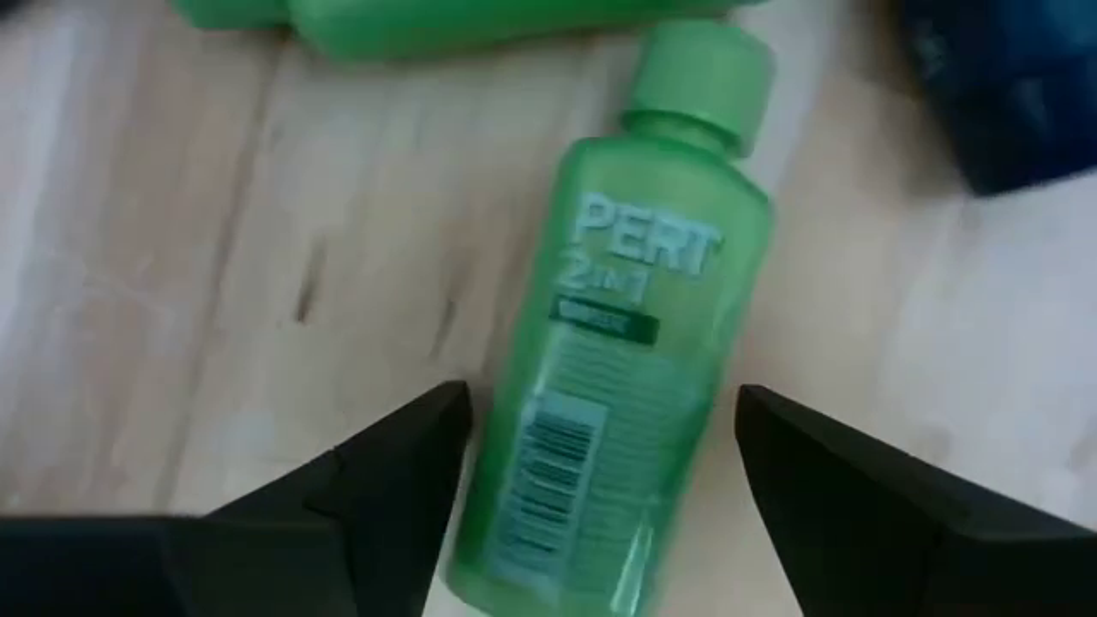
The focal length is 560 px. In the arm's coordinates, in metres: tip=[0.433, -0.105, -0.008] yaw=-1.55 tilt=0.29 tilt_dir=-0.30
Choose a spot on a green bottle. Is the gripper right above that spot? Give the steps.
Green bottle: pixel (619, 343)
Going straight down, the gripper lands at: (603, 405)
Gap right in the picture ≈ -0.003 m
Gap up in the picture ≈ 0.016 m
Picture right, in the arm's axes = (cos(yaw), sin(yaw)) = (cos(-1.55), sin(-1.55)) = (0.021, -1.000)
Picture up, in the arm's axes = (-sin(yaw), cos(yaw)) = (1.000, 0.021)
Move = gap right × picture right + gap up × picture up = -0.003 × (0.021, -1.000) + 0.016 × (1.000, 0.021) = (0.016, 0.003) m
Goal = tip + move = (0.433, -0.105) + (0.016, 0.003) = (0.449, -0.102) m
Distance to move = √(0.016² + 0.003²) = 0.016 m
Lined up (within 0.02 m)? 0.016 < 0.02, so yes
